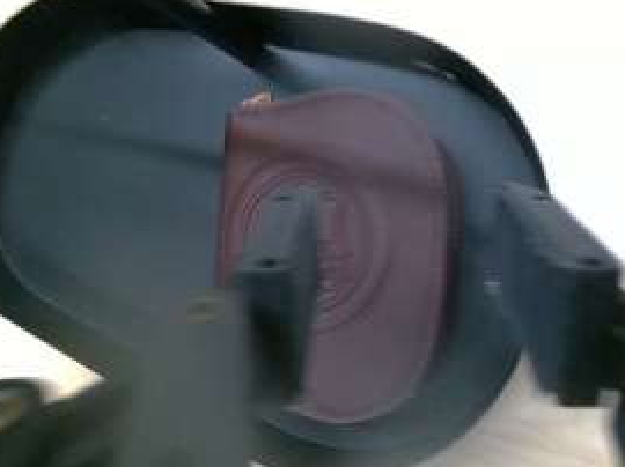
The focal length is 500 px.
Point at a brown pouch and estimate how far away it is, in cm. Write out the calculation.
Location: (341, 142)
Endpoints: (337, 91), (337, 421)
Apparent span = 421 - 91 = 330 px
True span ≈ 10.7 cm
Depth = focal length × true span / apparent span = 500 × 10.7 / 330 = 16.2 cm
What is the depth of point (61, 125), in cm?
26.4
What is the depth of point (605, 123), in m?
0.17
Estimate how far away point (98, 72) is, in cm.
26.0
